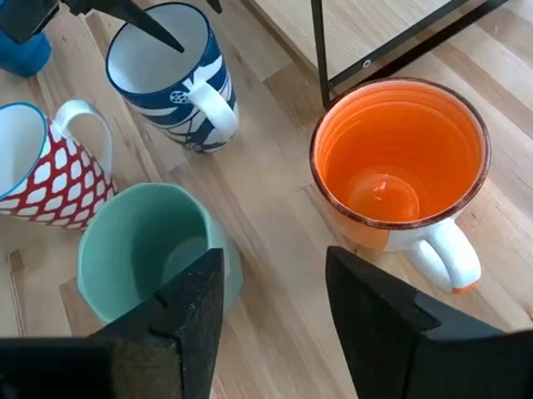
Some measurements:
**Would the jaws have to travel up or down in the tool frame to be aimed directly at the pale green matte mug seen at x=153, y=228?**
Down

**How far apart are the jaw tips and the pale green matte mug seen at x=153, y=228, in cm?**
17.8 cm

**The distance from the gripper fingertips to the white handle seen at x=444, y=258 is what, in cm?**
11.7 cm

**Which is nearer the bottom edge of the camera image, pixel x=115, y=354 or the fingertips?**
Pixel x=115, y=354

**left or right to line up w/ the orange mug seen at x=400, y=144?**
Right

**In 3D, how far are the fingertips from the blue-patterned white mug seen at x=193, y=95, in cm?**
16.8 cm

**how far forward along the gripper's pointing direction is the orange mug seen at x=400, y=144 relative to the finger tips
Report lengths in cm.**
13.5 cm

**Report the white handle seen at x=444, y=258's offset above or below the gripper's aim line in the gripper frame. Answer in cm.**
Down: 3.6 cm

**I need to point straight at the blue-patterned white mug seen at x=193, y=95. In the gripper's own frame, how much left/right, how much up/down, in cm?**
Left: 4.5 cm and up: 3.7 cm

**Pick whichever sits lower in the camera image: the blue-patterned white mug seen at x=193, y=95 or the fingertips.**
The fingertips

